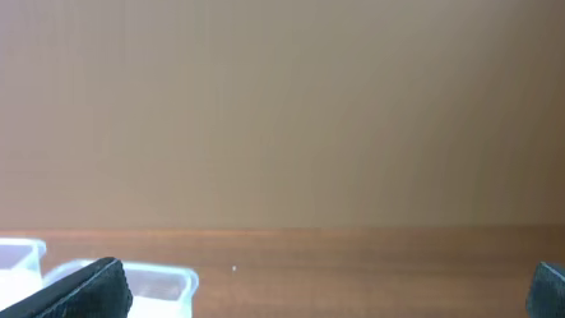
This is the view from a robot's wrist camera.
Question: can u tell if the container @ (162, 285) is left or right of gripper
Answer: Looks like left.

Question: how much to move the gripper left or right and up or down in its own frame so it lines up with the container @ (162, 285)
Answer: The gripper should go 0.148 meters to the left and 0.207 meters down.

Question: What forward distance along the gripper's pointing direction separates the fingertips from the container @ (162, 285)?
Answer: Looks like 0.202 meters.

